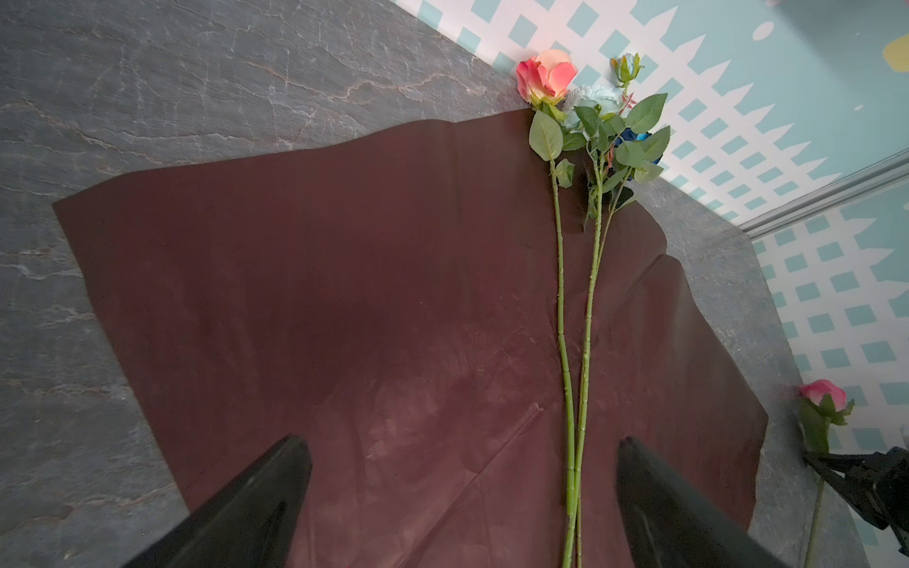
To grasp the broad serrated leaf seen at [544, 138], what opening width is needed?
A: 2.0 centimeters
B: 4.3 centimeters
B
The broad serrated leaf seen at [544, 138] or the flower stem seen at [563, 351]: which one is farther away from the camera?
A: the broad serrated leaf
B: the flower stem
A
